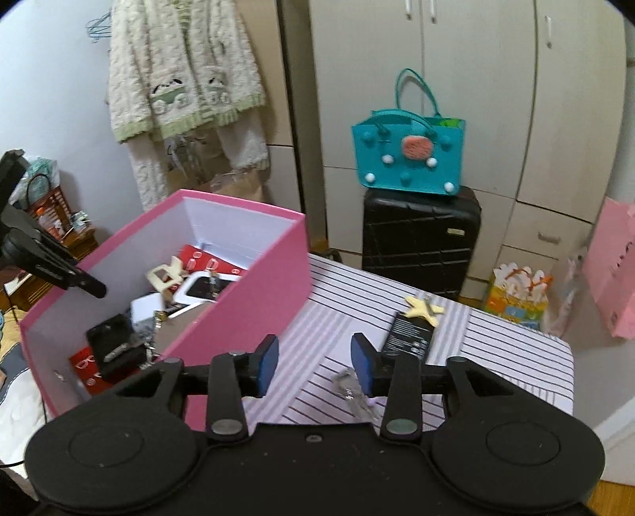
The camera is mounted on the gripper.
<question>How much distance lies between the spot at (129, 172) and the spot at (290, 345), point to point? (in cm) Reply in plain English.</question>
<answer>Straight-line distance, the spot at (129, 172) to the spot at (290, 345): 152.5 cm.</answer>
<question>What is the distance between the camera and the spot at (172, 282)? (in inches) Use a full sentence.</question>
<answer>Along the camera's viewing axis, the spot at (172, 282) is 13.5 in out.</answer>
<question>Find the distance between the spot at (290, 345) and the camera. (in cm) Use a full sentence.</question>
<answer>The range from the camera to the spot at (290, 345) is 31.3 cm.</answer>
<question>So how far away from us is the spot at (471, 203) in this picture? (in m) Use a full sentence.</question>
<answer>The distance between the lens and the spot at (471, 203) is 0.769 m.</answer>
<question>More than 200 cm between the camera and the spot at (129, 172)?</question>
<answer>No</answer>
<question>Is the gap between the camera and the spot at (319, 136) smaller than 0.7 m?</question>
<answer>No</answer>
